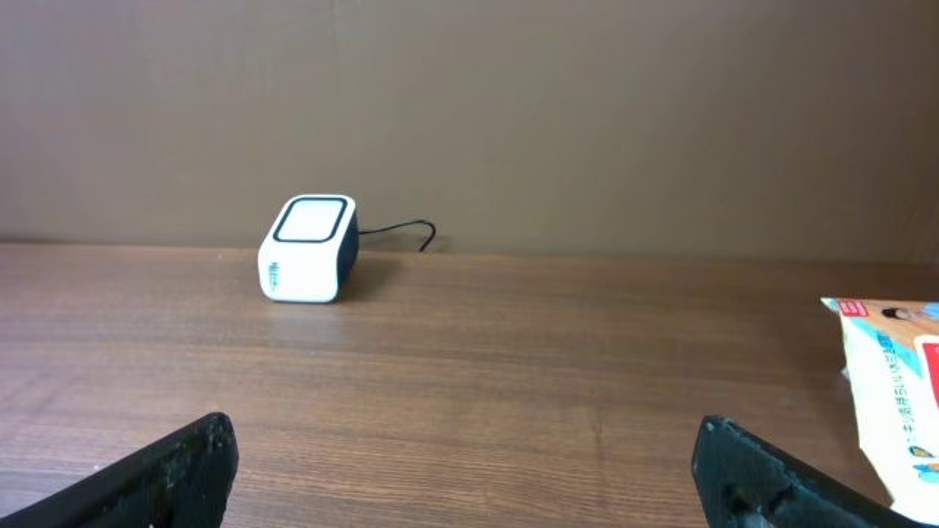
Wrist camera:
**How far must you still advance to be level with the small white box-shaped scanner at (308, 254)?**
~388 mm

**Work out how far the gripper fingertips are from the packet at (891, 327).**
~423 mm

**My fingers vs the small white box-shaped scanner at (308, 254): how far apart, left to right?**
left 168 mm

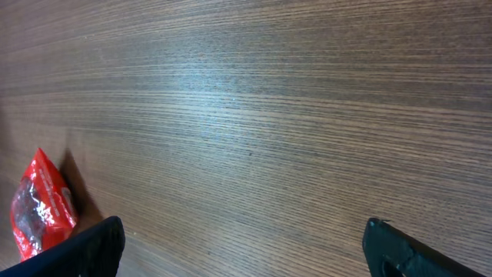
**How far must you still advance to be level with the red packet at (43, 216)?**
~132 mm

**My fingers vs the red packet at (43, 216): how far apart, left to right?**
left 215 mm

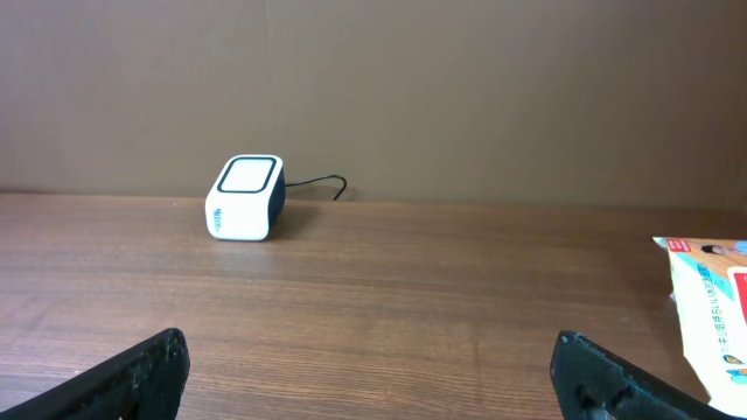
**How far must you still advance to be level with the packet at (709, 260)?**
~239 mm

**My fingers vs the small white box-shaped scanner at (245, 202): how far apart, left to right?**
left 168 mm

